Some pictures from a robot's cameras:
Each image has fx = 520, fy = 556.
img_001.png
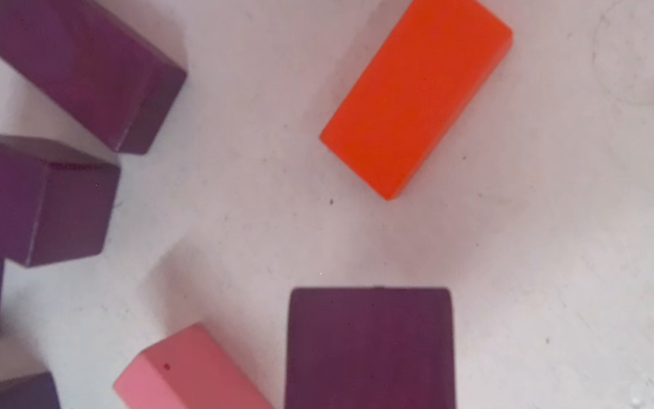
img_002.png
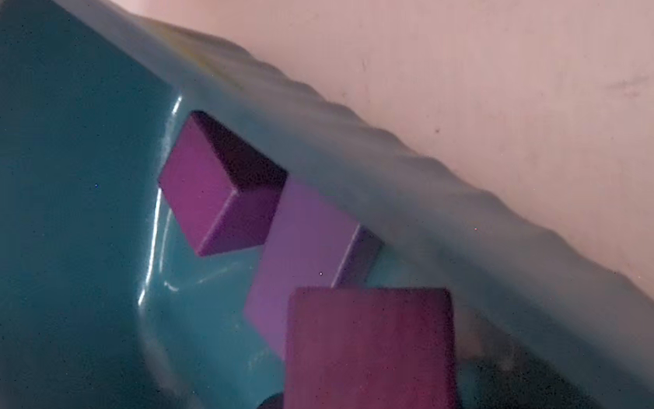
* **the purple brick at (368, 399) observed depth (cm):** 8.7
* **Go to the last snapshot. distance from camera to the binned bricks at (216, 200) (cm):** 16.0
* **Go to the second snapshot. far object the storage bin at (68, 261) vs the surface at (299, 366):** storage bin at (68, 261)
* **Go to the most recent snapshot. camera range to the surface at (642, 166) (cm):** 10.6
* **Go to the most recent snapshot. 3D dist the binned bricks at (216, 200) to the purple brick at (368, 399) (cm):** 8.9
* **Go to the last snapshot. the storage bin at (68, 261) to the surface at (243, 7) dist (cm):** 11.8
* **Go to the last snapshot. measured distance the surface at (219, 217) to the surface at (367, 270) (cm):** 4.7
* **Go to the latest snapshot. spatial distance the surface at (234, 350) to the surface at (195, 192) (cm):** 7.2
